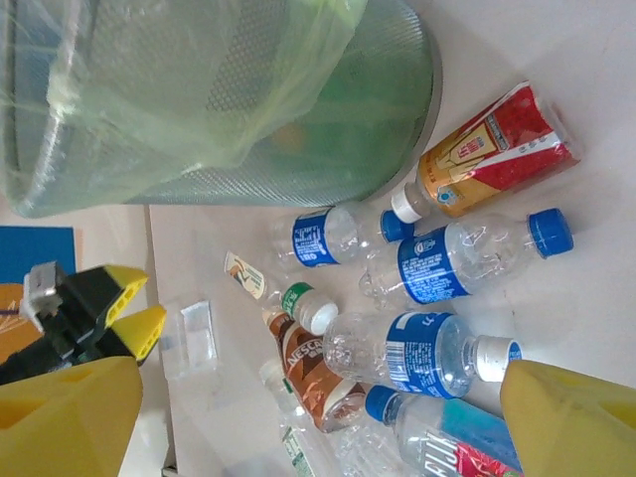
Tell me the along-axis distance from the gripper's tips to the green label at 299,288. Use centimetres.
28.1 cm
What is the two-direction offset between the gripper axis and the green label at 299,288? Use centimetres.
2.2 cm left; 16.4 cm down
